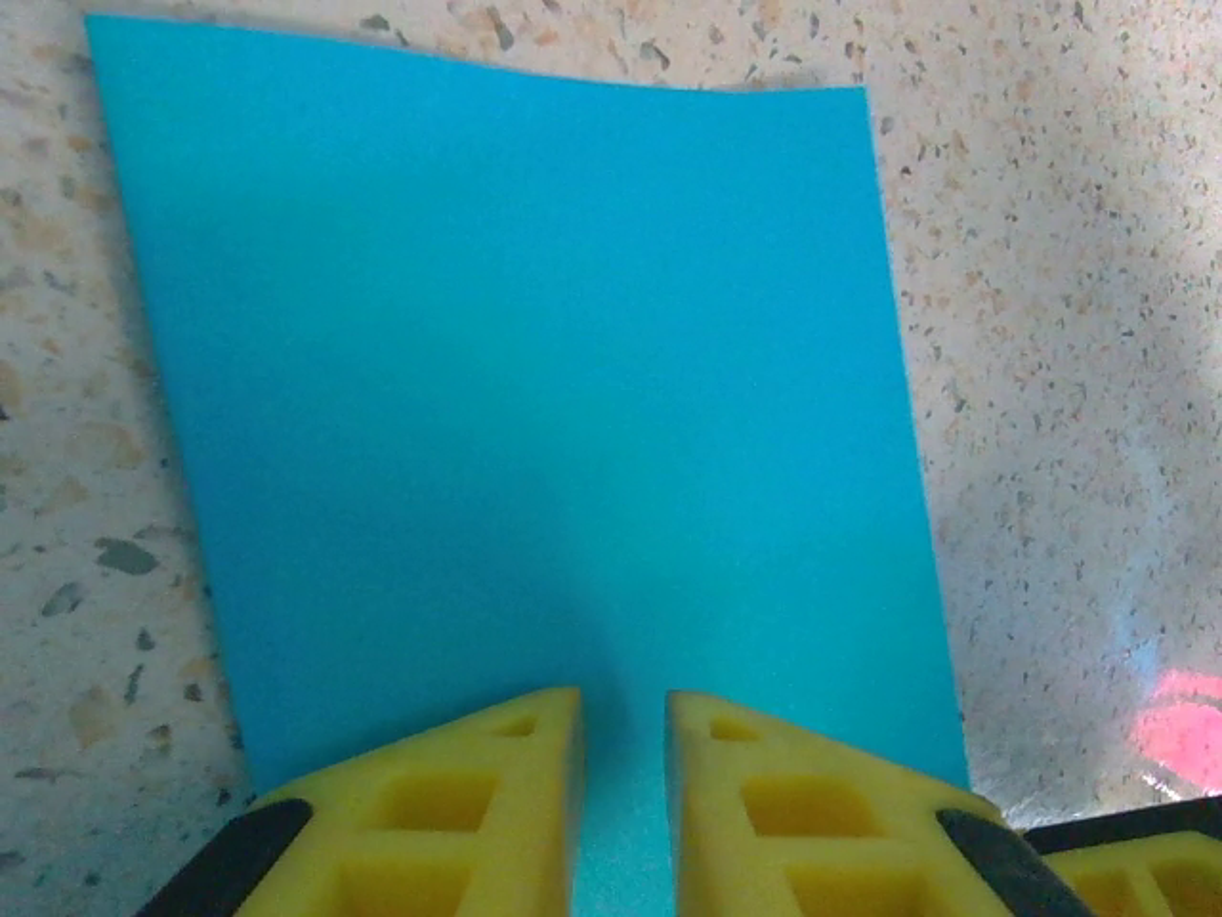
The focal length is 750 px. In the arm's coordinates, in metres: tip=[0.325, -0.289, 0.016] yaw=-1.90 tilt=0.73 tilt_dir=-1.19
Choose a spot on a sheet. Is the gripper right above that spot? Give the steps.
Sheet: pixel (516, 363)
Where the gripper would land: (602, 719)
Gap right in the picture ≈ -0.013 m
Gap up in the picture ≈ 0.045 m
Picture right, in the arm's axes = (cos(yaw), sin(yaw)) = (cos(-1.90), sin(-1.90)) = (-0.323, -0.946)
Picture up, in the arm's axes = (-sin(yaw), cos(yaw)) = (0.946, -0.323)
Move = gap right × picture right + gap up × picture up = -0.013 × (-0.323, -0.946) + 0.045 × (0.946, -0.323) = (0.047, -0.002) m
New position = tip + move = (0.325, -0.289) + (0.047, -0.002) = (0.372, -0.291) m
Length of the move = √(0.047² + (-0.002)²) = 0.047 m
Lined up (within 0.02 m)? 0.047 ≥ 0.02, so no
